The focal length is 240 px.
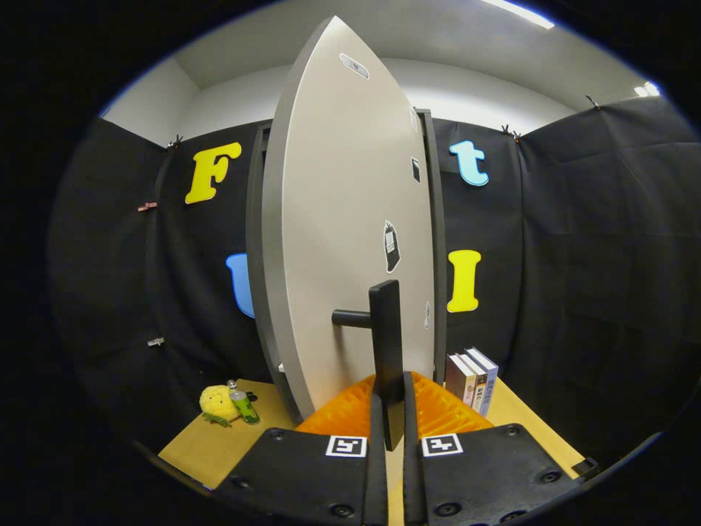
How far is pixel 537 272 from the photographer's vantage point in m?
0.836

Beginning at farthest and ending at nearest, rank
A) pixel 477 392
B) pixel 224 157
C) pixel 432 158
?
1. pixel 224 157
2. pixel 477 392
3. pixel 432 158

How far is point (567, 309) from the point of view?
2.095 feet

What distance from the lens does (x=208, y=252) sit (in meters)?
0.838

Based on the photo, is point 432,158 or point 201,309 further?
point 201,309

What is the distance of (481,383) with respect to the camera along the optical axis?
1.573 ft

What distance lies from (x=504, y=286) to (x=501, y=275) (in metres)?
0.061

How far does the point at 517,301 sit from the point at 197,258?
4.710ft

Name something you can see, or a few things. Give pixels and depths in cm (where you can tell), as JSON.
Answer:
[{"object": "black bar handle", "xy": [386, 343]}, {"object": "wooden tabletop", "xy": [214, 446]}, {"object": "small green bottle", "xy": [243, 405], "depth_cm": 55.3}]

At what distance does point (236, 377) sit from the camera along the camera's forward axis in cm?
86.8

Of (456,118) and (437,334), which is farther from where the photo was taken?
(456,118)

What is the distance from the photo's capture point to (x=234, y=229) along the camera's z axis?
837mm

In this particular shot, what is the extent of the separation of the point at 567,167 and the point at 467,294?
0.780 metres

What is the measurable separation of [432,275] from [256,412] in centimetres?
80.7

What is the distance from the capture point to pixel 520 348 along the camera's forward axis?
3.014ft

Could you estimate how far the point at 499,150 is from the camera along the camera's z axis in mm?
872

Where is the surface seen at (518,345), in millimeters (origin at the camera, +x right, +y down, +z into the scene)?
(845, 493, 935)

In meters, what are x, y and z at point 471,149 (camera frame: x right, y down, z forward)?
(0.518, -0.609, 0.874)
